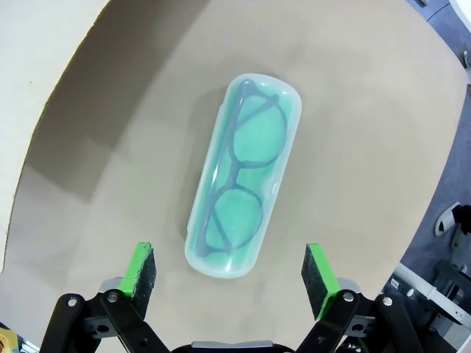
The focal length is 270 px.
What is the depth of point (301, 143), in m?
0.23
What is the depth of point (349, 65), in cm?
21.9
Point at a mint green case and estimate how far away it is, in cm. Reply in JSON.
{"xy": [259, 114], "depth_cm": 19.5}
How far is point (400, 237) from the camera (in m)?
0.26
